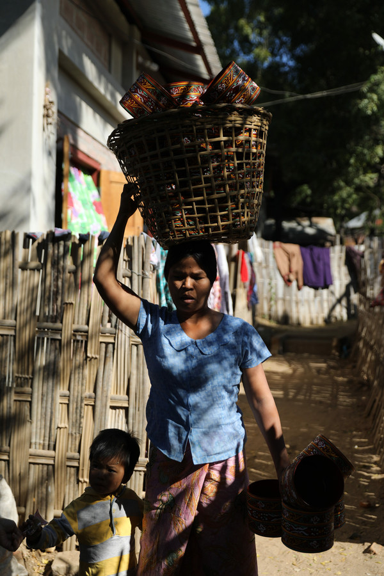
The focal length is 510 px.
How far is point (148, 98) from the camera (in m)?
1.795
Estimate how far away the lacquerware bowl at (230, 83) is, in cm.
179.1
